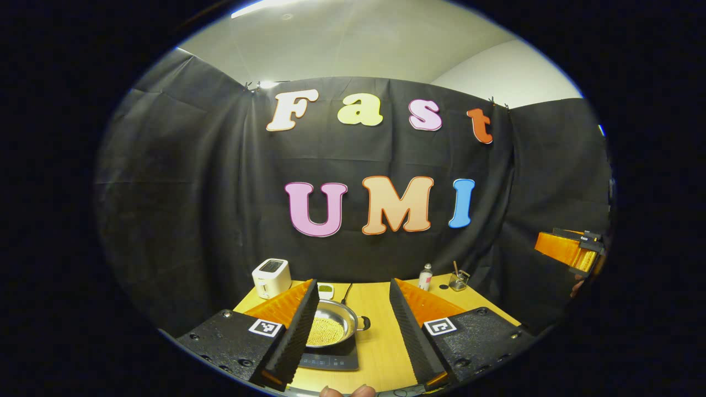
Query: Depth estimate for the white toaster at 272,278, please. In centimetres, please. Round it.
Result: 58
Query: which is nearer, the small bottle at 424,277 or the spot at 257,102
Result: small bottle at 424,277
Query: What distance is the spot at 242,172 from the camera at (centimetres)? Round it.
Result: 78
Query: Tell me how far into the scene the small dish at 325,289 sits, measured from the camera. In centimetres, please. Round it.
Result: 74
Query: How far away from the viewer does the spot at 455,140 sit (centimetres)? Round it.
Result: 75
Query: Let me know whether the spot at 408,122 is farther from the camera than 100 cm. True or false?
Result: False
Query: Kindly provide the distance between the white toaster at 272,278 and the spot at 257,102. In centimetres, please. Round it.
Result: 106
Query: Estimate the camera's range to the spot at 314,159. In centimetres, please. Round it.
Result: 78
